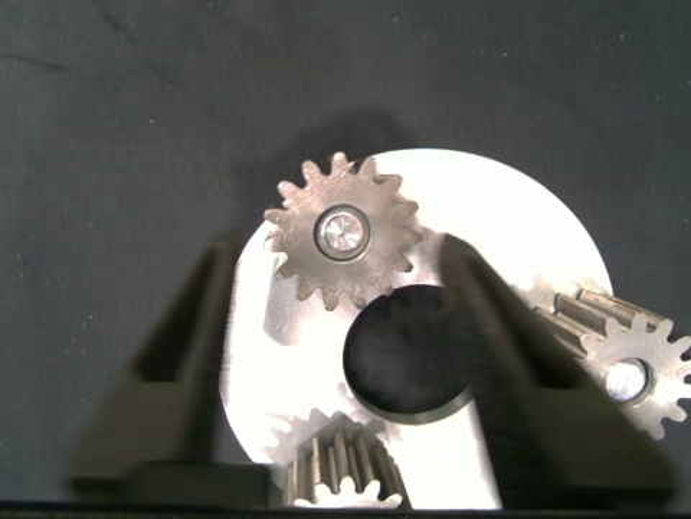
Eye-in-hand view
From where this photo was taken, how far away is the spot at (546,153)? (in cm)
16.3cm
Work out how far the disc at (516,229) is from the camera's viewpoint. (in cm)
15.9cm
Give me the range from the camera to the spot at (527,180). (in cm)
15.6cm
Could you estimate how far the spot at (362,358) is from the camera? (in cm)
16.5cm
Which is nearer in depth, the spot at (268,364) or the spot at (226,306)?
the spot at (226,306)
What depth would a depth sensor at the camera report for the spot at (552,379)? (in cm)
8.7cm
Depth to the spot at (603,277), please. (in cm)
16.6cm
